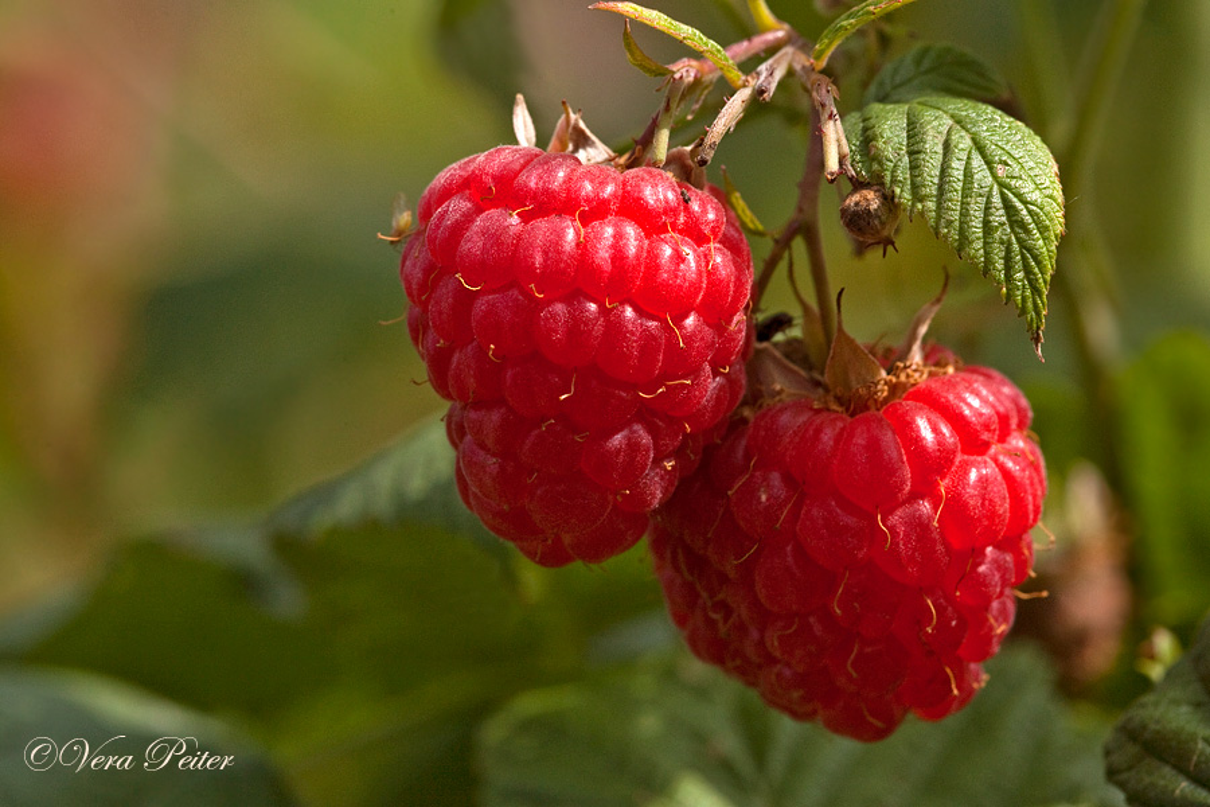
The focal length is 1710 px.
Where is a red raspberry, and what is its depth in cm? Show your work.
Position in the image: (574, 340)
Opposite edges: (558, 155), (594, 558)
Size in the image = √((594 − 558)² + (558 − 155)²) = 405 px
True size ≈ 2.2 cm
Depth = focal length × true size / size in the image = 1710 × 2.2 / 405 = 9.3 cm
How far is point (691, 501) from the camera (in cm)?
10.1
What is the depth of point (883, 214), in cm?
8.9
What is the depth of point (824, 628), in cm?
9.9
